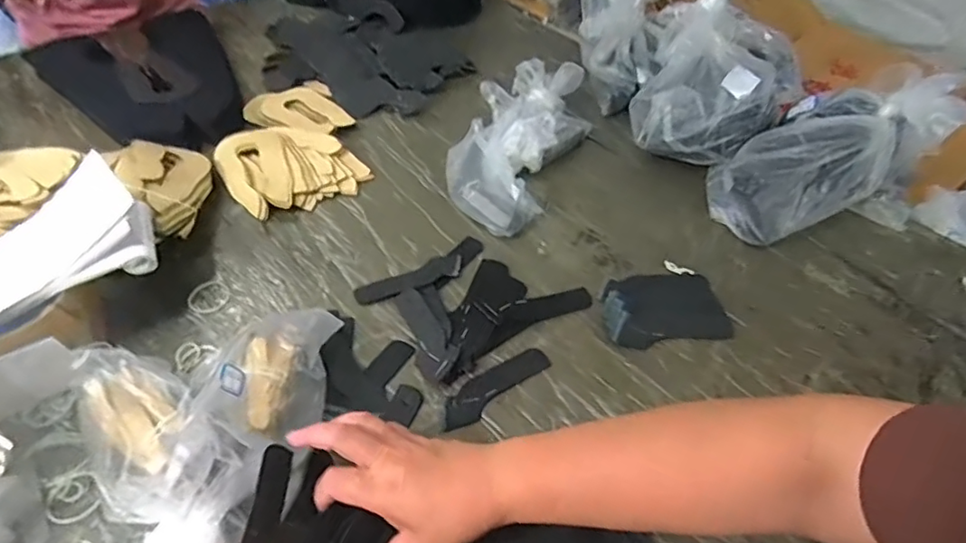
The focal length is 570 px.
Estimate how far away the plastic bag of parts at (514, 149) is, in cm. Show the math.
Edges: (572, 62), (476, 222)
Real size ≈ 24.7 cm
Size in the image = √((572 − 476)² + (222 − 62)²) = 187 px
Depth = focal length × real size / size in the image = 570 × 24.7 / 187 = 75.3 cm
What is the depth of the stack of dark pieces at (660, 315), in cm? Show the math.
Edges: (603, 320), (722, 306)
Real size ≈ 12.7 cm
Size in the image = √((722 − 603)² + (320 − 306)²) = 120 px
Depth = focal length × real size / size in the image = 570 × 12.7 / 120 = 60.3 cm
